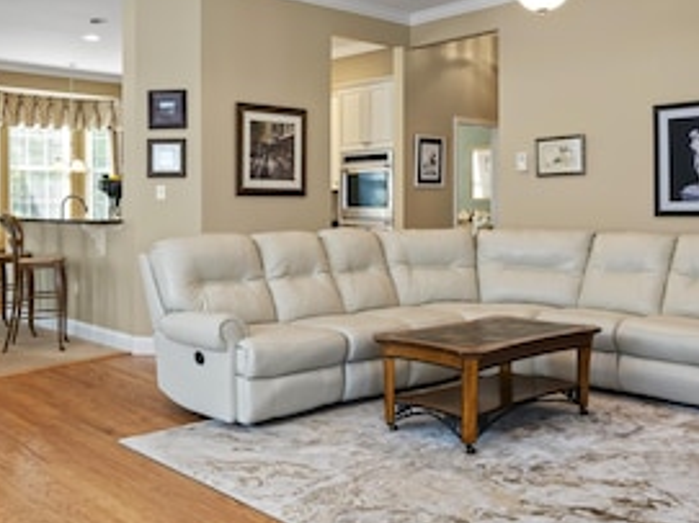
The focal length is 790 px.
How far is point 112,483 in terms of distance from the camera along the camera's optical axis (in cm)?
323

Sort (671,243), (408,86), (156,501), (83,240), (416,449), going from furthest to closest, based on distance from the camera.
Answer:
1. (408,86)
2. (83,240)
3. (671,243)
4. (416,449)
5. (156,501)

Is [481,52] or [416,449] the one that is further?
[481,52]

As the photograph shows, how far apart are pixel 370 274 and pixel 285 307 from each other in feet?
2.66

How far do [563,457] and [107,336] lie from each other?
381cm

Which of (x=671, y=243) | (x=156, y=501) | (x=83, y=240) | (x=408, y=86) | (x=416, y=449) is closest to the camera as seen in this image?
(x=156, y=501)

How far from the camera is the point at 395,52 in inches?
299

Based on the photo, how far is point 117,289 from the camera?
238 inches

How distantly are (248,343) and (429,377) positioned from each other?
51.4 inches

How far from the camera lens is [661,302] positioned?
16.8 feet

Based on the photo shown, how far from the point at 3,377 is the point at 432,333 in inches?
114

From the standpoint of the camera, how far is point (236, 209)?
609cm

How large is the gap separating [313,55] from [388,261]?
6.85 ft

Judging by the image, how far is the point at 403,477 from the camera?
10.9 ft

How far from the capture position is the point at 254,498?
310 centimetres

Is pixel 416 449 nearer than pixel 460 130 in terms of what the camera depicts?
Yes

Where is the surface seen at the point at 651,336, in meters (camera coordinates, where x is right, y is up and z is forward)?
(1.65, -0.40, 4.59)

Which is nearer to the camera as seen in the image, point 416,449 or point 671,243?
point 416,449

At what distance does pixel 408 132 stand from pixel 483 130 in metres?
1.31

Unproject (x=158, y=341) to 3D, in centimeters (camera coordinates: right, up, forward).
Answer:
(-109, -44, 439)

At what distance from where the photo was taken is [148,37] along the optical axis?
5.73 meters

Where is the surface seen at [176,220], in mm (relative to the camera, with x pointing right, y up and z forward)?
(-1328, 319, 5879)

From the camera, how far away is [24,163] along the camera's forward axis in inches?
393
